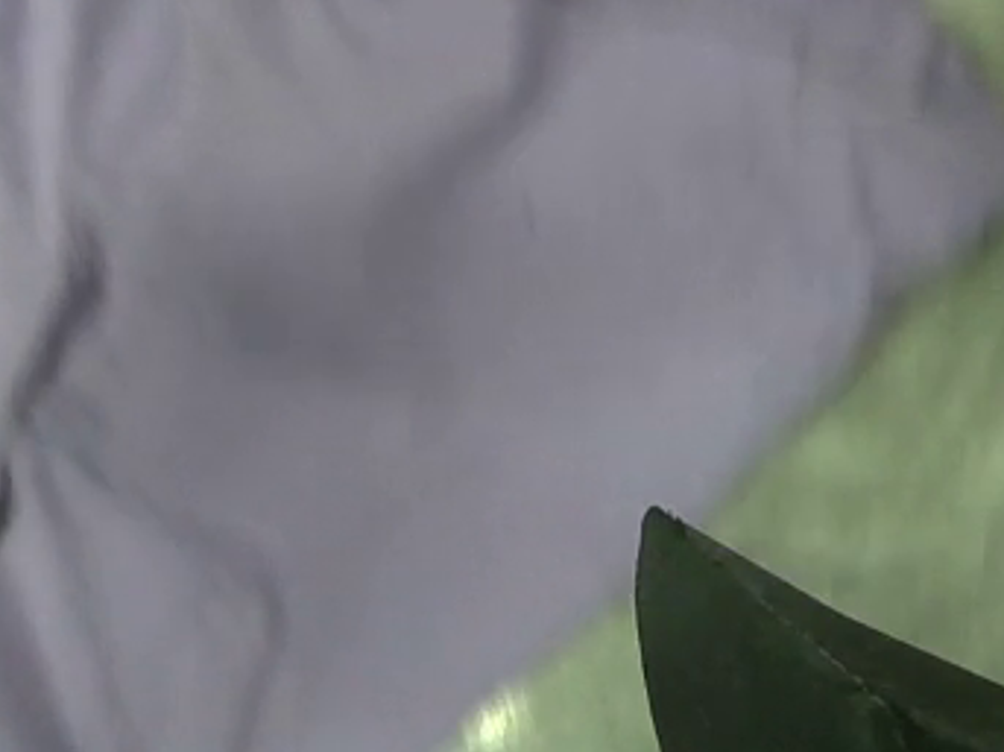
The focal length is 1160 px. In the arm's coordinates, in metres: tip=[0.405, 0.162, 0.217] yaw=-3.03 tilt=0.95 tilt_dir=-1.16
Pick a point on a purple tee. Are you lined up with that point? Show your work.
Purple tee: pixel (376, 378)
Spot straight below the gripper: (588, 475)
Error right in the image ≈ -0.063 m
Error up in the image ≈ 0.028 m
Image right, in the arm's axes = (cos(yaw), sin(yaw)) = (cos(-3.03), sin(-3.03)) = (-0.994, -0.111)
Image up, in the arm's axes = (-sin(yaw), cos(yaw)) = (0.111, -0.994)
Move = error right × image right + error up × image up = -0.063 × (-0.994, -0.111) + 0.028 × (0.111, -0.994) = (0.066, -0.021) m
New position = tip + move = (0.405, 0.162) + (0.066, -0.021) = (0.471, 0.141) m
Distance to move = √(0.066² + (-0.021)²) = 0.069 m
Lined up (within 0.02 m)? 0.069 ≥ 0.02, so no
